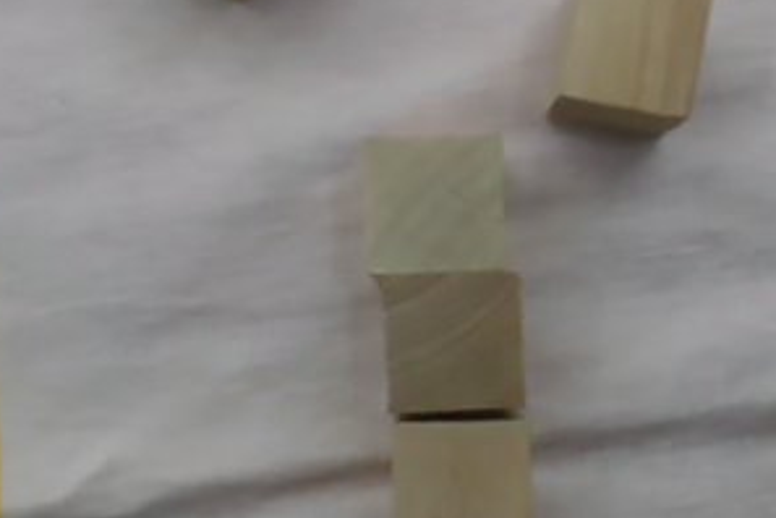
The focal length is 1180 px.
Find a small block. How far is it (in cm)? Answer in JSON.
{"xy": [458, 459], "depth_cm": 25.5}
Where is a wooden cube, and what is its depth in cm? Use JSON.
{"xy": [437, 173], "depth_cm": 25.3}
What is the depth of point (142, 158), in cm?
28.0
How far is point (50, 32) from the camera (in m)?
0.280
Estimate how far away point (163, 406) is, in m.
0.279
